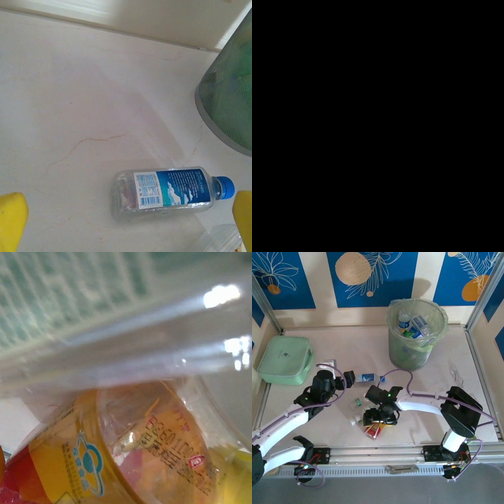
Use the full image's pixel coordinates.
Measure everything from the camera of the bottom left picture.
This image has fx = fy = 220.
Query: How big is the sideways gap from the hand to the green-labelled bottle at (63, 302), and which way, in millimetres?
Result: I'd say 18 mm left.
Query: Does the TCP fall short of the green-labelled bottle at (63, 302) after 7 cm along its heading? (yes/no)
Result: no
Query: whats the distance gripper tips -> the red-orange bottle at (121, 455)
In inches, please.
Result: Distance is 0.8 in.
